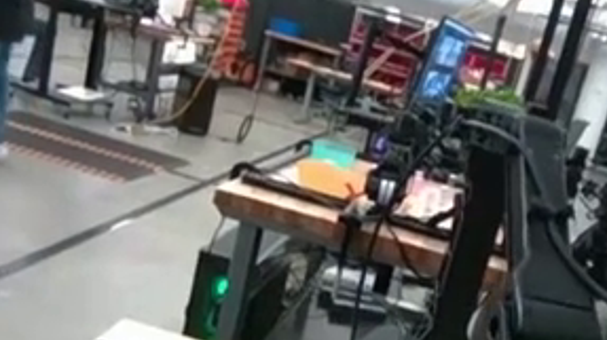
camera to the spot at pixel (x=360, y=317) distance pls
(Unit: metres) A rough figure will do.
Looks like 2.75 m.

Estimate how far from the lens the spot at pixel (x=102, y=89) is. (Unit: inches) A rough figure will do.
Maybe 239 in.

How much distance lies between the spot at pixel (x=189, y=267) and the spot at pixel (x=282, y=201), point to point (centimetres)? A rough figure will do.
Around 186 cm.

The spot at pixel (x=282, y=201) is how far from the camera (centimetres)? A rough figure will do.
The camera is 186 cm from the spot at pixel (x=282, y=201).

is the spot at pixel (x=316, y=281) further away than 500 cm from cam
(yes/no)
no

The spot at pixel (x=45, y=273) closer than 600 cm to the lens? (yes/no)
yes

